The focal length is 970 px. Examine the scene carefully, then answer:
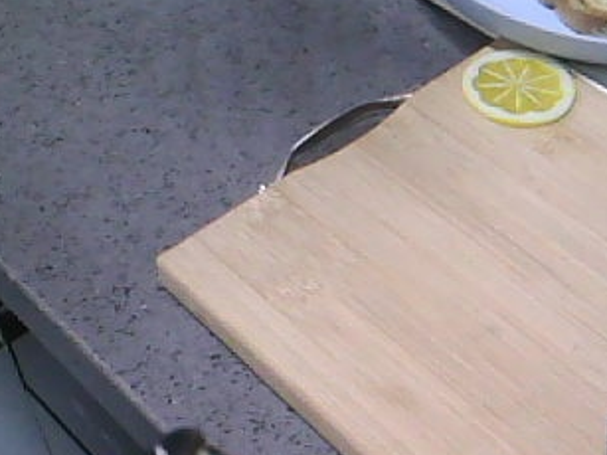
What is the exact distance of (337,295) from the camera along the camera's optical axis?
409 mm

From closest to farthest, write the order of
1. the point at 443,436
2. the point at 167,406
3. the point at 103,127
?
the point at 443,436
the point at 167,406
the point at 103,127

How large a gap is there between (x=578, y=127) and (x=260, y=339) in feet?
0.656

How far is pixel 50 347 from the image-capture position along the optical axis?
0.450 meters

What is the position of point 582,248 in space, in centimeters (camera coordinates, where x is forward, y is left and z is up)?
(42.6, -12.4, -0.9)

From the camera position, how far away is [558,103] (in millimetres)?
486

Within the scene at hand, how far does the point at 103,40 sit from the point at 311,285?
0.712 feet

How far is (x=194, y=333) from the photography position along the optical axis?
41.6 centimetres

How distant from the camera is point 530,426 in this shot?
0.366 meters

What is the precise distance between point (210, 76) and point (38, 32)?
0.101m

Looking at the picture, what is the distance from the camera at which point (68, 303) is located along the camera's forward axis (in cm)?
42.7

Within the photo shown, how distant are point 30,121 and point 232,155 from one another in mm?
103

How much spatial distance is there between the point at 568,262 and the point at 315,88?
17.6cm

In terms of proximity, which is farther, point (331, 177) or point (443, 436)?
point (331, 177)

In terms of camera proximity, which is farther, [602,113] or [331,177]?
[602,113]

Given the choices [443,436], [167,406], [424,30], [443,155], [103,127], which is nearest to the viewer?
[443,436]

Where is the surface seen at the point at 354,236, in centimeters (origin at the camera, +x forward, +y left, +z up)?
(43.1, -2.3, -0.4)

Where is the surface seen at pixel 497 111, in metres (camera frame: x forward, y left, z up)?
(0.482, -0.097, 0.058)

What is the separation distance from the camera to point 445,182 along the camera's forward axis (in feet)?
1.488

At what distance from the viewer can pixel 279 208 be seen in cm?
44.2

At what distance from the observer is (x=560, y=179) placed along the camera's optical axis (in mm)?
455

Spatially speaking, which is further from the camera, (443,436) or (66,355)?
(66,355)
